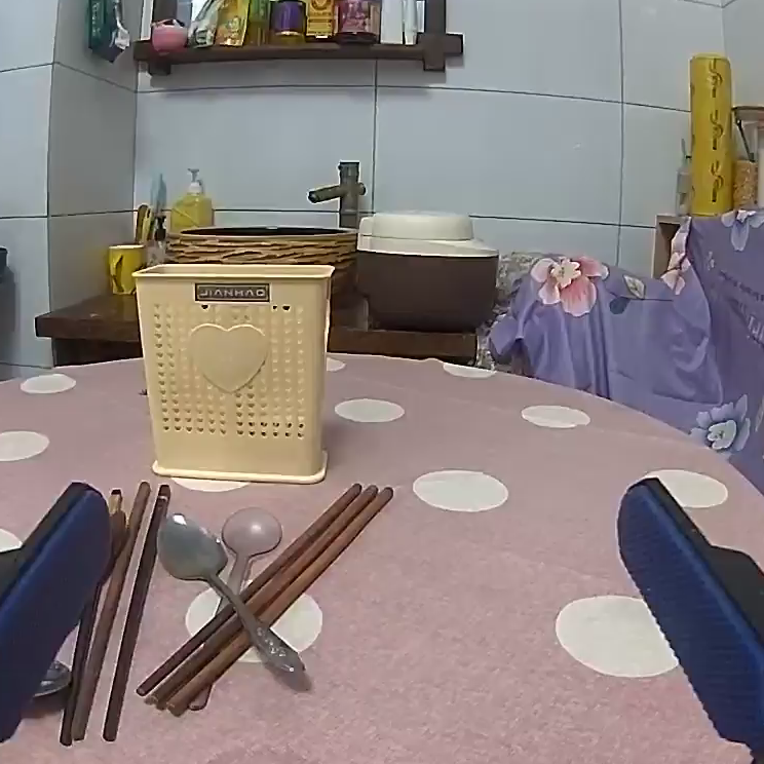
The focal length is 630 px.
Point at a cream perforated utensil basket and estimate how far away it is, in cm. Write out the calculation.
Location: (235, 339)
Endpoints: (145, 369), (325, 375)
Span in pixels = √((325 - 145)² + (375 - 369)²) = 180 px
Physical span ≈ 13.3 cm
Depth = focal length · physical span / span in pixels = 630 · 13.3 / 180 = 46.5 cm
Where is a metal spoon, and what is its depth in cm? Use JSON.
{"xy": [189, 551], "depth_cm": 32.8}
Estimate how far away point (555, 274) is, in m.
1.02
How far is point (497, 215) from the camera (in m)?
1.45
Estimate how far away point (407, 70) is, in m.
1.41
